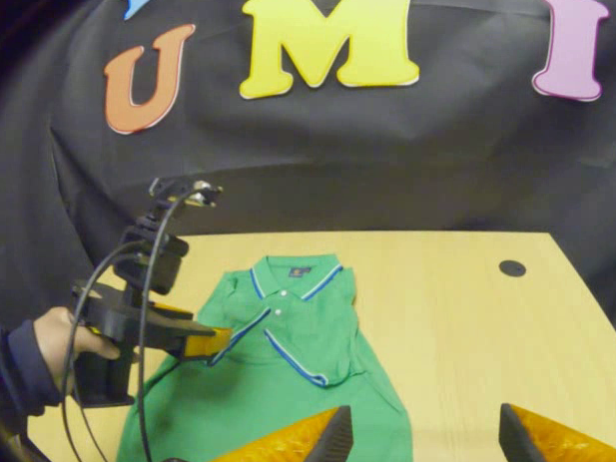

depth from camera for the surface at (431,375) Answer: 13.6 inches
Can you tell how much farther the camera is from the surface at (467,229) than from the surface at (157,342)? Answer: 14.2 inches
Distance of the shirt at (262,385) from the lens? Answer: 15.1 inches
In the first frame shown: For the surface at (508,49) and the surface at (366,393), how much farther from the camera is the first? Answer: 3.2 inches
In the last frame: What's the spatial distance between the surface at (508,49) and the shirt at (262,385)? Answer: 29.7 inches
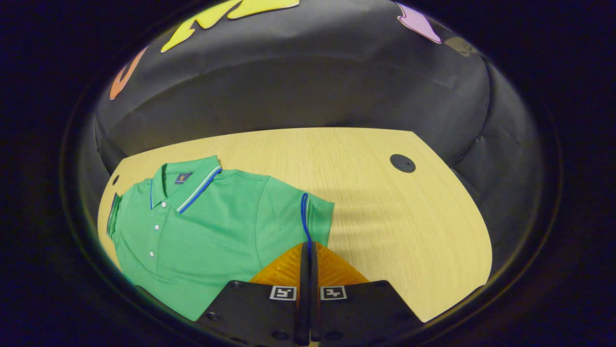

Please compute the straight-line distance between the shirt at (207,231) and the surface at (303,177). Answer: 6.2 inches
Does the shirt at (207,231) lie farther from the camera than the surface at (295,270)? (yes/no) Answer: yes
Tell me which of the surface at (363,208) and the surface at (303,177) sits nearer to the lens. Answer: the surface at (363,208)
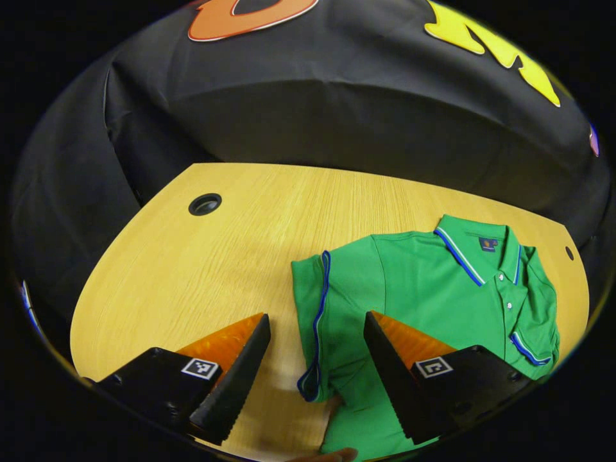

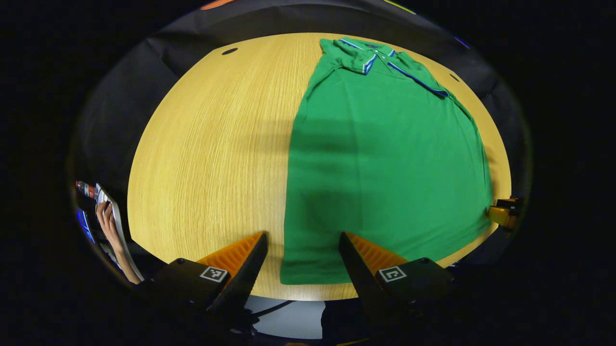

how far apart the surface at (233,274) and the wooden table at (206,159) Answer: 7.0 inches
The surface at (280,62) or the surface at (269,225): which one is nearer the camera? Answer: the surface at (269,225)
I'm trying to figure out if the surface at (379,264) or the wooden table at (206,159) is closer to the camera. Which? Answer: the surface at (379,264)
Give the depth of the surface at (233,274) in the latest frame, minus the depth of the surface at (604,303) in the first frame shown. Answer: -20.4 inches
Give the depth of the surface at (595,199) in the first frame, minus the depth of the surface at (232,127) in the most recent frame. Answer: 11.8 inches
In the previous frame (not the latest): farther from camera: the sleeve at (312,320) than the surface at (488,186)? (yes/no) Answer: no
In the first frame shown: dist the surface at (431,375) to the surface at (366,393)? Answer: 3.5 inches
